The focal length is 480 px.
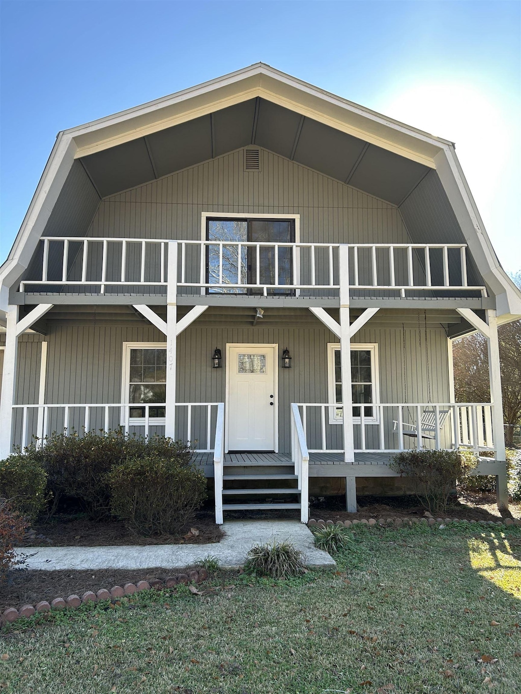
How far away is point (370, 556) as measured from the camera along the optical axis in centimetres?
541

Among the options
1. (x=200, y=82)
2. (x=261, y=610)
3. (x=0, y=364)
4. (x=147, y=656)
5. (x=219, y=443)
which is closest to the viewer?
(x=147, y=656)

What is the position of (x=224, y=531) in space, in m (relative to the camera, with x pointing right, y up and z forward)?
(-0.47, -2.38, 6.18)

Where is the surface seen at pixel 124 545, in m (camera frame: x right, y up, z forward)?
(-1.62, -2.36, 5.72)

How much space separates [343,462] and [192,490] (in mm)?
2674

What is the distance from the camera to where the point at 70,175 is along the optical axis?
797cm

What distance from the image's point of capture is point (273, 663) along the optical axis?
323 centimetres

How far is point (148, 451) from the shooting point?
21.5ft

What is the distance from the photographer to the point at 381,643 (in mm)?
3486

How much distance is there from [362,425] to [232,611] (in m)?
4.54

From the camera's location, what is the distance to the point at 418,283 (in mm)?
9953

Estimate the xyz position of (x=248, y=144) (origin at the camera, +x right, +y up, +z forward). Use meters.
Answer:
(-0.25, 4.23, 10.00)

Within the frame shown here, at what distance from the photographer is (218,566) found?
489cm

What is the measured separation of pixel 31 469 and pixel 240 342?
4670 millimetres

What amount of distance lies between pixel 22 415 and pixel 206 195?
5.70m

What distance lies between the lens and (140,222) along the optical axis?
9.66 meters

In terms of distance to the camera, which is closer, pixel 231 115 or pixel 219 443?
pixel 219 443

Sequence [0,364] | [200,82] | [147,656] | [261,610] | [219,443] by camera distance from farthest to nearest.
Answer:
1. [0,364]
2. [200,82]
3. [219,443]
4. [261,610]
5. [147,656]

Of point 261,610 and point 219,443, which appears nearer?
point 261,610

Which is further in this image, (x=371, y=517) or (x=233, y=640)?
(x=371, y=517)

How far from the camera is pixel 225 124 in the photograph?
9023 millimetres

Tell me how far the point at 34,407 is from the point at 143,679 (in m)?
6.29

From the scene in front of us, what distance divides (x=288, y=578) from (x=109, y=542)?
2412 millimetres
